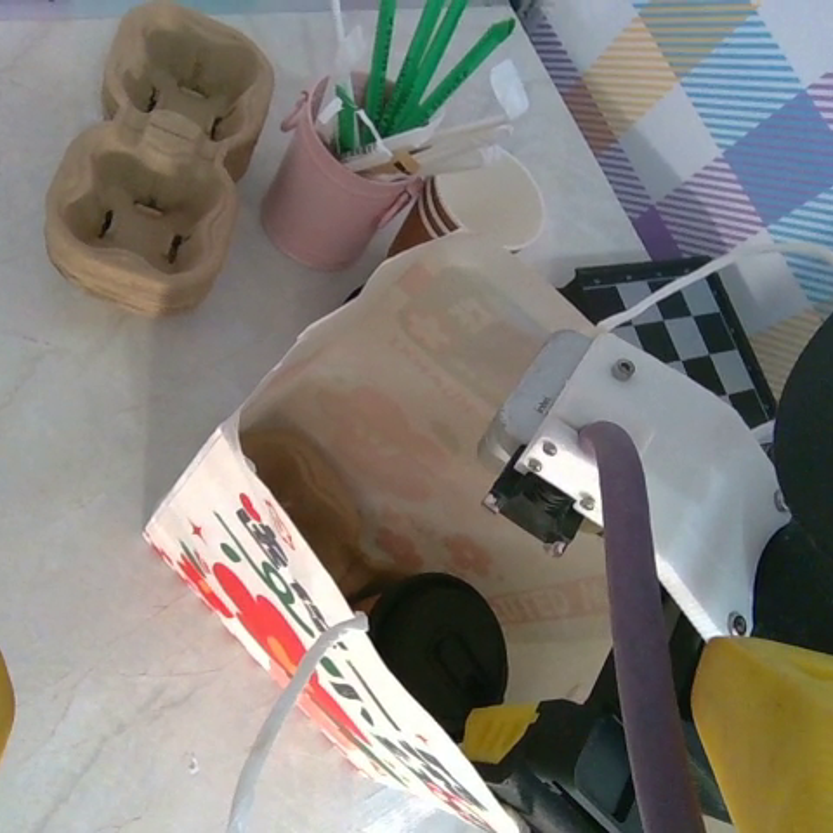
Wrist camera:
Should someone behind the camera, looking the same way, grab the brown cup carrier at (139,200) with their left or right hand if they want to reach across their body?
right
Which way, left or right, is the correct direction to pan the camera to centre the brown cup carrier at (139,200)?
left
